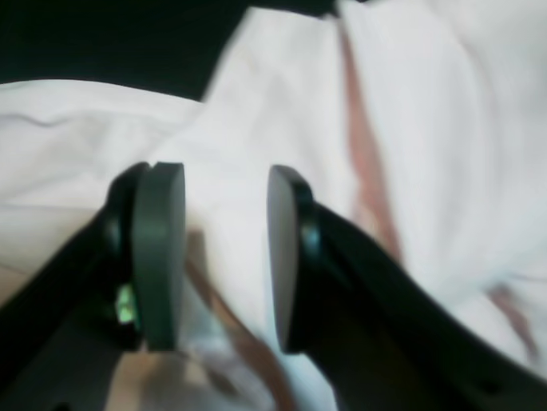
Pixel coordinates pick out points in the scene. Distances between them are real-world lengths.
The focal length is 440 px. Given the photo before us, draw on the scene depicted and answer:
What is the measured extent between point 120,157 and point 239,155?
6.3cm

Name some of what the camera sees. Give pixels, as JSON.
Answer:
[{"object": "T-shirt", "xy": [507, 102]}]

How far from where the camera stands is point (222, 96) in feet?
0.750

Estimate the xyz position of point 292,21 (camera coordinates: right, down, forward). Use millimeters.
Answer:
(9, -92, 230)

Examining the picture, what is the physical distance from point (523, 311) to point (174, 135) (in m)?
0.187

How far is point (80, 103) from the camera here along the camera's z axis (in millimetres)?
235

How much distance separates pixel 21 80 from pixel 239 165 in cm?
13.8

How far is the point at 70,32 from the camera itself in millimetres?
241

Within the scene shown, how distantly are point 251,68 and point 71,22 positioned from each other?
0.109m

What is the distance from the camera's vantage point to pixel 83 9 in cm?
24.3

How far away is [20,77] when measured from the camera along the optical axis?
240 millimetres

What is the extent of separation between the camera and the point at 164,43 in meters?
0.240

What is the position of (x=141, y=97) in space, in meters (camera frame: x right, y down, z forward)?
(-0.072, -0.058, 0.235)

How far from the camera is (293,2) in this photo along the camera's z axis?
9.60 inches

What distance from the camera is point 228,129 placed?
22.6 cm
